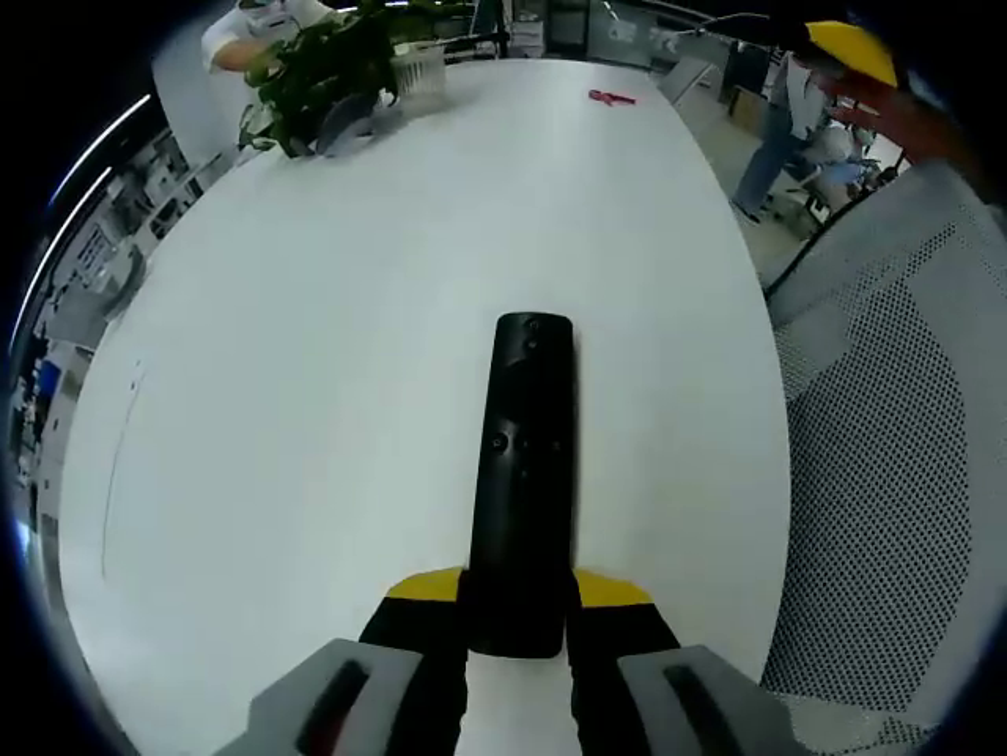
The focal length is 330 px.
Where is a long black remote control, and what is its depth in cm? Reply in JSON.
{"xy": [515, 581], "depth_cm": 10.3}
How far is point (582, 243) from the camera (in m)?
0.197
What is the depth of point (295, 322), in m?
0.182
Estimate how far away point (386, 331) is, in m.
0.173
